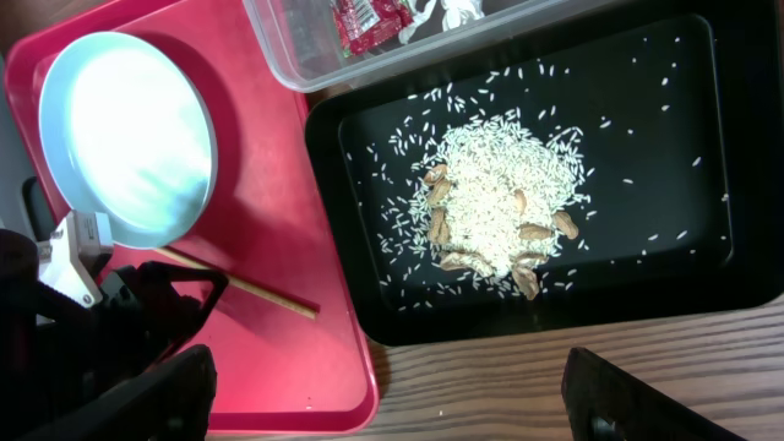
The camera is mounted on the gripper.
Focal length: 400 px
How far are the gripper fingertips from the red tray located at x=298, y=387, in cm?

about 32.5 cm

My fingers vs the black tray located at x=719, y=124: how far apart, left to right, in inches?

right by 8.1 in

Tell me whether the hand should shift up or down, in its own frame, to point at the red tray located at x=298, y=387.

down

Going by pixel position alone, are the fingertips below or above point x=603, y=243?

below

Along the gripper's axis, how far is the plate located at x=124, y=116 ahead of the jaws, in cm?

about 28.6 cm

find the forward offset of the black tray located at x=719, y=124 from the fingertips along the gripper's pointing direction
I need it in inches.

about 7.0 in

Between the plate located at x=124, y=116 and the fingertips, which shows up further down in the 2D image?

the fingertips

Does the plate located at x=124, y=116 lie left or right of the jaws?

left

